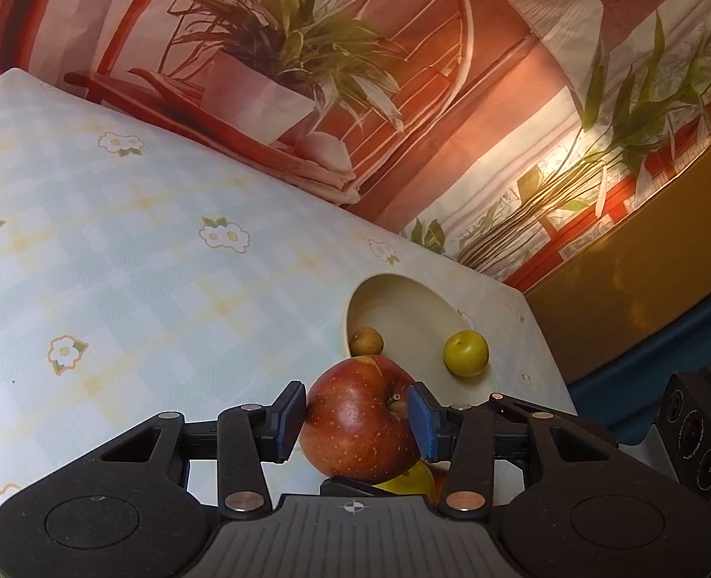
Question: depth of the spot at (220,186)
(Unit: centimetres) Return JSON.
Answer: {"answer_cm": 32.3}

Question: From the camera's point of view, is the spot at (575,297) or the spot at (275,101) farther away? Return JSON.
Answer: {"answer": "spot at (575,297)"}

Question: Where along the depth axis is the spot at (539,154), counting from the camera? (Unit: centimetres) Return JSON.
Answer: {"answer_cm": 53.5}

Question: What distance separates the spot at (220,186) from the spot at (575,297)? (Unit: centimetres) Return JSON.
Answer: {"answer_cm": 79.7}

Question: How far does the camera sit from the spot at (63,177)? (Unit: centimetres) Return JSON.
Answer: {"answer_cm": 21.2}

